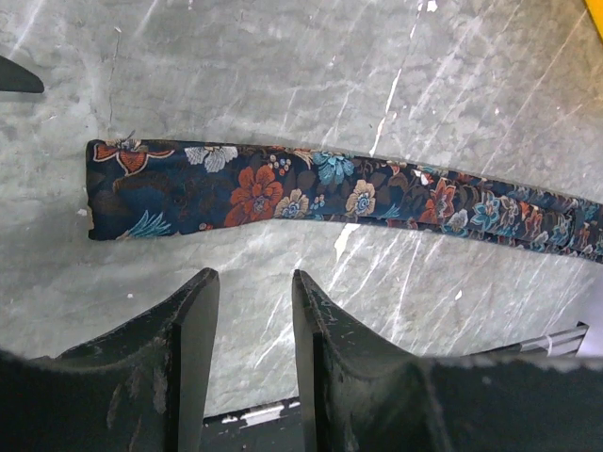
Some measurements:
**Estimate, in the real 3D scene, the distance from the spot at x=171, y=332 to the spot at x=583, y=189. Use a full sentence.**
The 3D distance between the spot at x=171, y=332 and the spot at x=583, y=189 comes to 0.52 meters.

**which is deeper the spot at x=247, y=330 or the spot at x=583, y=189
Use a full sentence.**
Of the spot at x=247, y=330 and the spot at x=583, y=189, the one sitting further away is the spot at x=583, y=189.

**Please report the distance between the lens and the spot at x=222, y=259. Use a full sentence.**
The spot at x=222, y=259 is at a depth of 0.20 meters.

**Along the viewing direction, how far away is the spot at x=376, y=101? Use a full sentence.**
The range from the camera to the spot at x=376, y=101 is 0.23 meters.

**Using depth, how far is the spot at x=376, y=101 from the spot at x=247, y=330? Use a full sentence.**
From the spot at x=376, y=101 to the spot at x=247, y=330 it is 0.15 meters.

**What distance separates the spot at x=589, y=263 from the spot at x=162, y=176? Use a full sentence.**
The distance separating the spot at x=589, y=263 and the spot at x=162, y=176 is roughly 0.63 meters.

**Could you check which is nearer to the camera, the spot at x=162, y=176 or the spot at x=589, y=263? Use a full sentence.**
Between the spot at x=162, y=176 and the spot at x=589, y=263, the one closer to the camera is the spot at x=162, y=176.

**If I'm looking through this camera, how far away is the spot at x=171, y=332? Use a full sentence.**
As far as I can tell, the spot at x=171, y=332 is 0.09 meters from the camera.

